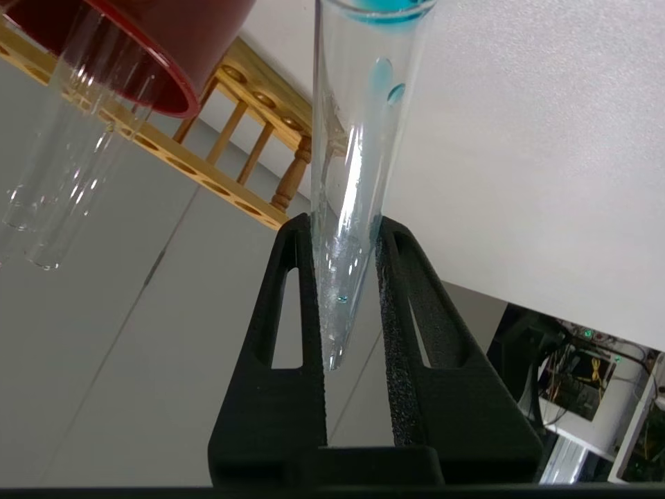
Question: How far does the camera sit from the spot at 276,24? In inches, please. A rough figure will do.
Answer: About 10 in

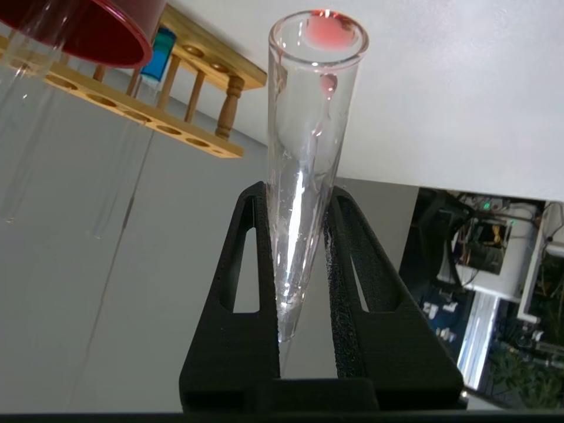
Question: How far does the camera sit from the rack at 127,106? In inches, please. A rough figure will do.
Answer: About 11 in

